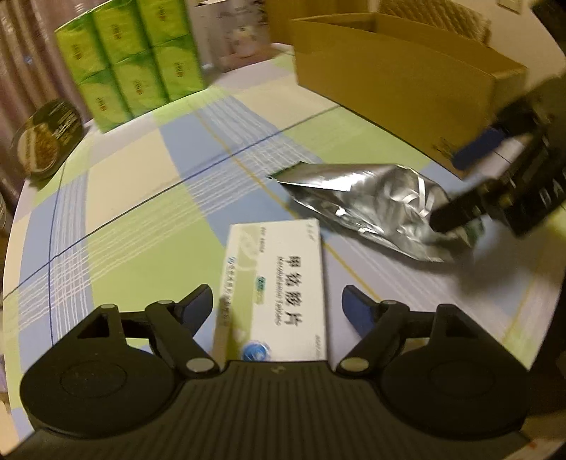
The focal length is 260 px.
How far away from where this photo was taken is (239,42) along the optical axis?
49.1 centimetres

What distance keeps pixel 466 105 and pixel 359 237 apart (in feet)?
0.56

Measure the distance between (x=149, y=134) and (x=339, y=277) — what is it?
38.2cm

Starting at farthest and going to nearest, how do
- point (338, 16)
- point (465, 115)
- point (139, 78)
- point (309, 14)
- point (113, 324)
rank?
point (309, 14), point (139, 78), point (338, 16), point (465, 115), point (113, 324)

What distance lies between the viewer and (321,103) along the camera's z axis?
380mm

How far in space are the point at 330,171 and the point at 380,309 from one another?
132mm

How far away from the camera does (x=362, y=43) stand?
0.25 meters

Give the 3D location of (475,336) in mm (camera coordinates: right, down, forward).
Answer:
(64, 36, 62)

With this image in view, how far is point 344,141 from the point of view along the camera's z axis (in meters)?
0.31

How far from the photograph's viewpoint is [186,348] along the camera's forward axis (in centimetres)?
6.8

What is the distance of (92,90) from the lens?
1.189ft

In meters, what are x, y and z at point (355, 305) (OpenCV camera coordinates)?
(0.039, 0.040, 0.124)

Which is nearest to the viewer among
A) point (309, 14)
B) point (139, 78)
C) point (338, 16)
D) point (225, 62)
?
point (338, 16)

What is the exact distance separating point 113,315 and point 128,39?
49.3 cm

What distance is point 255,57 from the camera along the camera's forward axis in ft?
1.75

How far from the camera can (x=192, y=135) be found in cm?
36.3

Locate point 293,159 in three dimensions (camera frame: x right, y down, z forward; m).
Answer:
(0.017, -0.076, 0.299)

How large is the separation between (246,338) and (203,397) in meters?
0.11

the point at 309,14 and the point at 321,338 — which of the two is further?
the point at 309,14

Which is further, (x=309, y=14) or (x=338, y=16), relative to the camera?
(x=309, y=14)

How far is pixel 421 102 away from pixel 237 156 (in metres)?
0.23

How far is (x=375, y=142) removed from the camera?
30.2 centimetres

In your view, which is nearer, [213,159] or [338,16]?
[213,159]
